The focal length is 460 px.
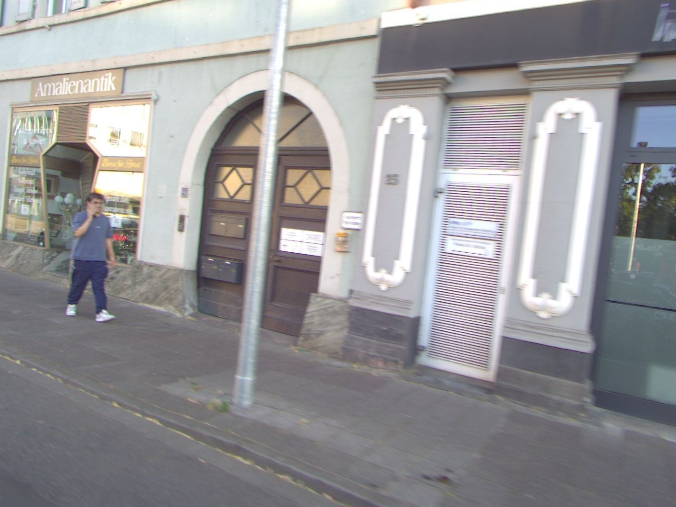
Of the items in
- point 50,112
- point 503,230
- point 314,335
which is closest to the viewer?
point 503,230

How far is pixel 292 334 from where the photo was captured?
21.2ft

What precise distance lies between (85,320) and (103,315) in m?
0.37

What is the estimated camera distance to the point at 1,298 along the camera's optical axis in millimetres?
7357

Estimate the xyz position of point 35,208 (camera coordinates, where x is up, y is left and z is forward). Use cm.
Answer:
(95, 677, 1102)

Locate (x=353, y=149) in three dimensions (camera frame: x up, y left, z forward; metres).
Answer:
(1.23, -0.20, 5.76)

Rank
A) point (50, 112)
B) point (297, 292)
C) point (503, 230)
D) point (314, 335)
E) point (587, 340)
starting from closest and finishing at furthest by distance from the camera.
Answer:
1. point (587, 340)
2. point (503, 230)
3. point (314, 335)
4. point (297, 292)
5. point (50, 112)

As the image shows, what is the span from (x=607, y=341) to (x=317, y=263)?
3577mm

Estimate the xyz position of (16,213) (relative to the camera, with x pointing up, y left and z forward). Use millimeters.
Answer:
(827, 6985, 10740)

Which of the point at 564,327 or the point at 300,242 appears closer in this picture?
the point at 564,327

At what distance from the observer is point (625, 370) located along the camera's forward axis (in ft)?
14.1

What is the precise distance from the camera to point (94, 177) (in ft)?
28.6

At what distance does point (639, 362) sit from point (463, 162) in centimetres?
266

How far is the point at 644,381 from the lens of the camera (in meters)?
4.24

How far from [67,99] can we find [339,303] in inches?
282

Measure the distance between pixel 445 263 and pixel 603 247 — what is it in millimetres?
1632

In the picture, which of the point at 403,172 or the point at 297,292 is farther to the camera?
the point at 297,292

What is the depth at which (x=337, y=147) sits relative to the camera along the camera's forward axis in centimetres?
593

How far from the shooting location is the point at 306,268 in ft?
20.9

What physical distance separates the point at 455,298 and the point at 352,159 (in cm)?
206

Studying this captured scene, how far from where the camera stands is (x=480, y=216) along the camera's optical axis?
5.03m

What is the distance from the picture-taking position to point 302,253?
651 cm

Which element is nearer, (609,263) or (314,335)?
(609,263)
